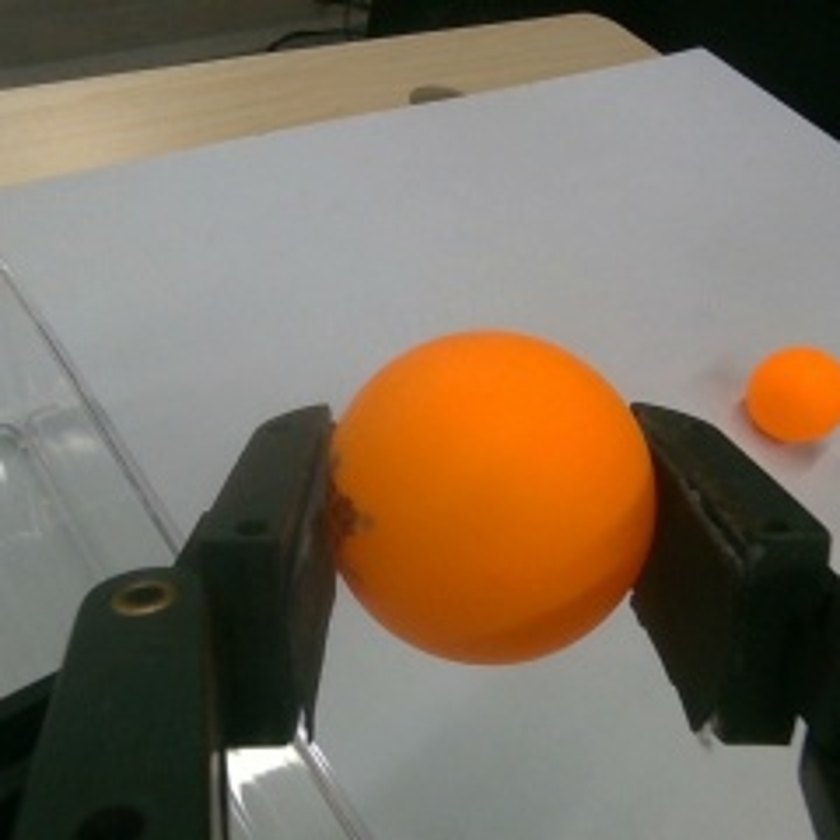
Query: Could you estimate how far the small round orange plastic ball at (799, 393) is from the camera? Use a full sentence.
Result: Measured from the camera, the small round orange plastic ball at (799, 393) is 30.5 cm away.
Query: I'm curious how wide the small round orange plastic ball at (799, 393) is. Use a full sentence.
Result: To fit around the small round orange plastic ball at (799, 393), the fingers should spread 4.0 cm.
